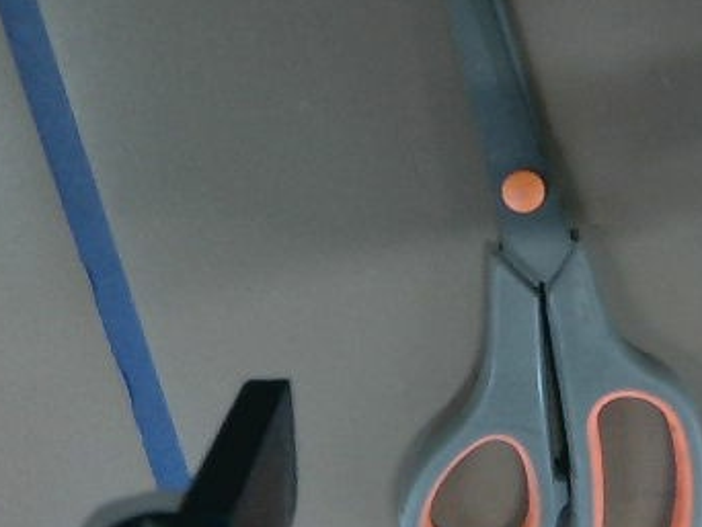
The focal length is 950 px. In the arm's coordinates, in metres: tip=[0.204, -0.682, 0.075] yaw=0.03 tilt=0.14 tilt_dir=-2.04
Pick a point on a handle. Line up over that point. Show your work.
Handle: at (508, 400)
Going straight down, the gripper lands at: (540, 312)
Error right in the image ≈ -0.008 m
Error up in the image ≈ -0.023 m
Image right, in the arm's axes = (cos(yaw), sin(yaw)) = (cos(0.03), sin(0.03)) = (1.000, 0.030)
Image up, in the arm's axes = (-sin(yaw), cos(yaw)) = (-0.030, 1.000)
Move = error right · image right + error up · image up = -0.008 · (1.000, 0.030) + (-0.023) · (-0.030, 1.000) = (-0.007, -0.023) m
New position = tip + move = (0.204, -0.682) + (-0.007, -0.023) = (0.197, -0.705) m
Distance to move = √((-0.007)² + (-0.023)²) = 0.024 m
Lined up before moving (within 0.02 m)? 0.024 ≥ 0.02, so no
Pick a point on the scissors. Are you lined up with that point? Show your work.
Scissors: at (553, 353)
Going straight down, the gripper lands at: (540, 312)
Error right in the image ≈ 0.004 m
Error up in the image ≈ -0.012 m
Image right, in the arm's axes = (cos(yaw), sin(yaw)) = (cos(0.03), sin(0.03)) = (1.000, 0.030)
Image up, in the arm's axes = (-sin(yaw), cos(yaw)) = (-0.030, 1.000)
Move = error right · image right + error up · image up = 0.004 · (1.000, 0.030) + (-0.012) · (-0.030, 1.000) = (0.004, -0.012) m
New position = tip + move = (0.204, -0.682) + (0.004, -0.012) = (0.208, -0.694) m
Distance to move = √(0.004² + (-0.012)²) = 0.013 m
Lined up (within 0.02 m)? 0.013 < 0.02, so yes
